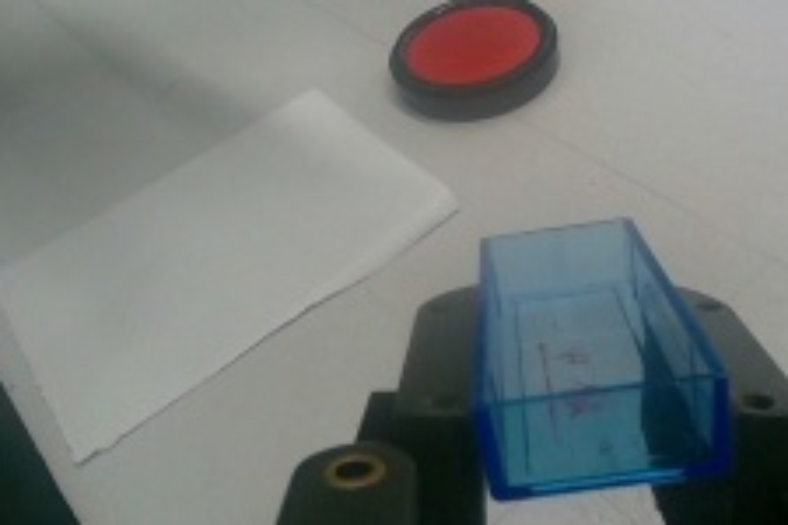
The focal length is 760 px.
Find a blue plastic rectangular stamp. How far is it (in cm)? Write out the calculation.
Location: (632, 435)
Opposite edges: (478, 369), (708, 344)
Apparent size = √((708 − 478)² + (369 − 344)²) = 231 px
Real size ≈ 2.5 cm
Distance = focal length × real size / apparent size = 760 × 2.5 / 231 = 8.2 cm
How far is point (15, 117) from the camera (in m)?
0.352
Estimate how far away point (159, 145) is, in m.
0.321
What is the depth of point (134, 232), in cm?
28.9
